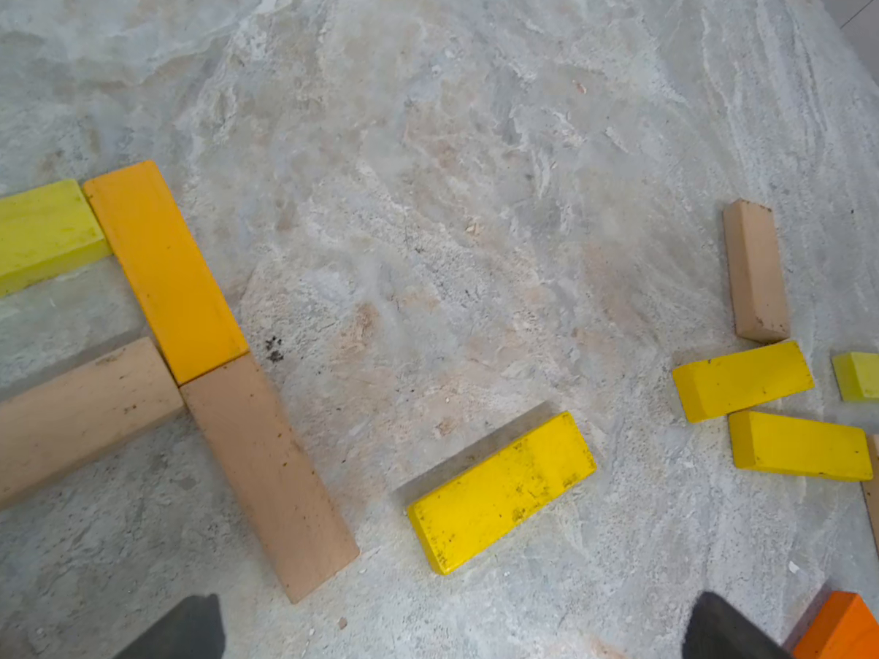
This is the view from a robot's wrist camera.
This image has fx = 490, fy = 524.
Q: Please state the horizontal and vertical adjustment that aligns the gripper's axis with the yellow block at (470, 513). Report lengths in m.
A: 0.008m right, 0.071m down
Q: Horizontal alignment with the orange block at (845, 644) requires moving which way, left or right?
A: Right
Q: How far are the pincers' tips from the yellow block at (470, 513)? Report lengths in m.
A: ~0.116m
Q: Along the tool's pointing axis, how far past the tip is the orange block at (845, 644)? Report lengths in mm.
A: ~93mm
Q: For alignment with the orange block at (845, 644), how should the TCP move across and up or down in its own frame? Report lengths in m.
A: 0.202m right, 0.159m down
